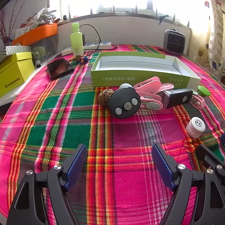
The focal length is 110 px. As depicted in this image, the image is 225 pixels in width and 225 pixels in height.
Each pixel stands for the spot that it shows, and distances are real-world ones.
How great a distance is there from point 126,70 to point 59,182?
0.183 meters

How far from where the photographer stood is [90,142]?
0.418 feet

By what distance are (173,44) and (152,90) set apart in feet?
1.450

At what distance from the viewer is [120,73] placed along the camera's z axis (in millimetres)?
183

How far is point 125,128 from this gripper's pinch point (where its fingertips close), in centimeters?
2.5

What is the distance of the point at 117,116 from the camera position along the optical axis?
0.145 m

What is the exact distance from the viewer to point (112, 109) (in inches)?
5.65

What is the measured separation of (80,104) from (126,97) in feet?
0.271

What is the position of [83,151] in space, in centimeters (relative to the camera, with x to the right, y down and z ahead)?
(-3.1, 4.0, 10.3)

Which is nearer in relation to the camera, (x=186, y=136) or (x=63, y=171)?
(x=63, y=171)

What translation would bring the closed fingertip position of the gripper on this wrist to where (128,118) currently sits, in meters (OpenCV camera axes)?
(0.014, -0.032, 0.021)

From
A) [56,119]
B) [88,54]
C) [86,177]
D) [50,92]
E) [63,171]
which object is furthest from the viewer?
[88,54]

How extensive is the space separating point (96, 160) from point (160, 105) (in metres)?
0.117

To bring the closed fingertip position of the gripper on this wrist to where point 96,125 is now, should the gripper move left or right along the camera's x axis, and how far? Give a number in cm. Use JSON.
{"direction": "left", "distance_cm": 3.1}

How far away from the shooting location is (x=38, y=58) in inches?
17.03

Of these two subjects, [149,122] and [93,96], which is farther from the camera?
[93,96]

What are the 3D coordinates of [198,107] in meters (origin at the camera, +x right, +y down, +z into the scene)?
(0.157, -0.013, 0.150)

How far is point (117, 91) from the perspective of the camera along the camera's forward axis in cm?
14.2

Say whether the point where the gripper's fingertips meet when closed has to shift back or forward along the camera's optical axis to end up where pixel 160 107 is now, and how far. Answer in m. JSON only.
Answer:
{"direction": "forward", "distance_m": 0.020}

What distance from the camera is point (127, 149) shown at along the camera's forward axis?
0.118 meters

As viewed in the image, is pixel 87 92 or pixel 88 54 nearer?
pixel 87 92

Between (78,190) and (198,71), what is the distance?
19.53 inches

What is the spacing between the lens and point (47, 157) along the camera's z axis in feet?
0.370

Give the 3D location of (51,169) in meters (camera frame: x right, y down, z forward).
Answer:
(-0.049, 0.044, 0.065)

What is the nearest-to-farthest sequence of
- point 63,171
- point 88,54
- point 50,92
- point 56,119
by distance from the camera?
point 63,171 < point 56,119 < point 50,92 < point 88,54

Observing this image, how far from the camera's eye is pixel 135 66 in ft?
0.890
